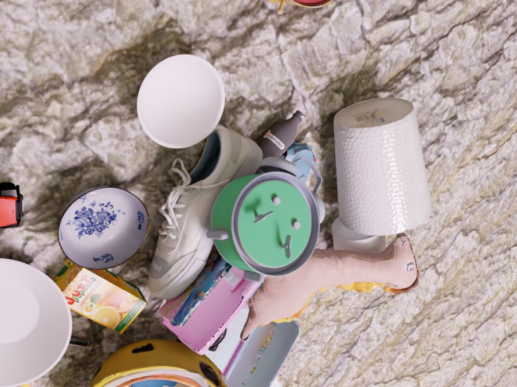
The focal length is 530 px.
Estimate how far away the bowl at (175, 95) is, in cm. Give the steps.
Edge pixels: (180, 54), (180, 148)
Real size ≈ 11.3 cm
Apparent size = 148 - 54 = 94 px
Depth = focal length × real size / apparent size = 530 × 11.3 / 94 = 63.7 cm
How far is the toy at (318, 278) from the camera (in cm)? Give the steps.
Edge pixels: (247, 304), (415, 255)
Real size ≈ 26.1 cm
Apparent size = √((415 - 247)² + (304 - 255)²) = 175 px
Depth = focal length × real size / apparent size = 530 × 26.1 / 175 = 79.0 cm
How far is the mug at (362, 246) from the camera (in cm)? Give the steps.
Edge pixels: (339, 217), (339, 287)
Real size ≈ 11.4 cm
Apparent size = 287 - 217 = 70 px
Depth = focal length × real size / apparent size = 530 × 11.4 / 70 = 86.3 cm
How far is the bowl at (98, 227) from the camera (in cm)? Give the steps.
Edge pixels: (58, 228), (148, 227)
Real size ≈ 11.3 cm
Apparent size = √((148 - 58)² + (228 - 227)²) = 90 px
Depth = focal length × real size / apparent size = 530 × 11.3 / 90 = 66.5 cm
